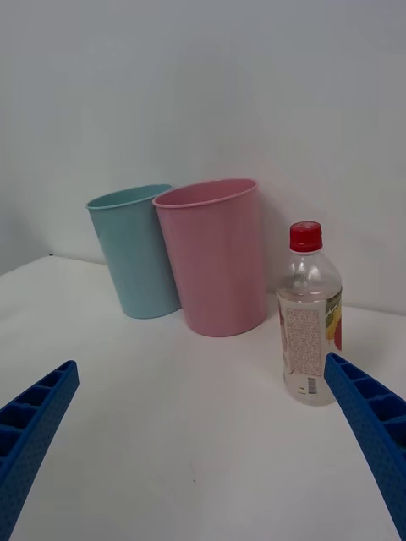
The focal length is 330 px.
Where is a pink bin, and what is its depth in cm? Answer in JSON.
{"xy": [213, 243], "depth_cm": 46.8}
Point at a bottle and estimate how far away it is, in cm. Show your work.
Location: (309, 297)
Edges: (279, 313), (341, 313)
Size in the image = 341 − 279 = 62 px
True size ≈ 6.2 cm
Distance = focal length × true size / size in the image = 330 × 6.2 / 62 = 33.0 cm
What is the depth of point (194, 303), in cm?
52.6
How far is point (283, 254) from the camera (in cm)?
57.8
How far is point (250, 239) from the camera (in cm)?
49.0
